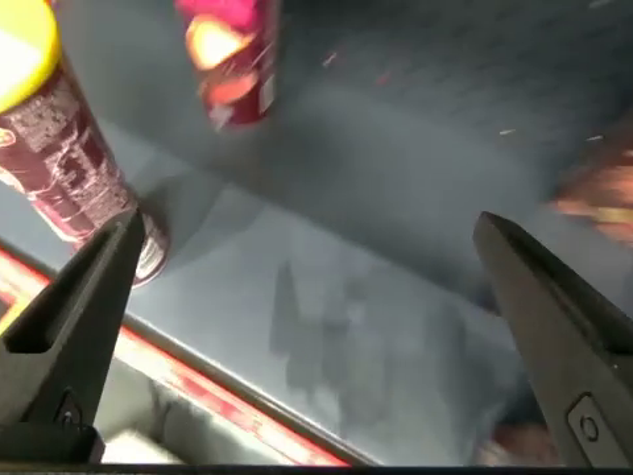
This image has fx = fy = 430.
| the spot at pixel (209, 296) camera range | 13.5 in |
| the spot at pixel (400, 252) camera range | 14.5 in |
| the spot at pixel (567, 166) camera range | 16.3 in |
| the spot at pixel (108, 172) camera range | 8.6 in |
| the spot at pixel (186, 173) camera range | 15.6 in |
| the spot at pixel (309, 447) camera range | 11.5 in |
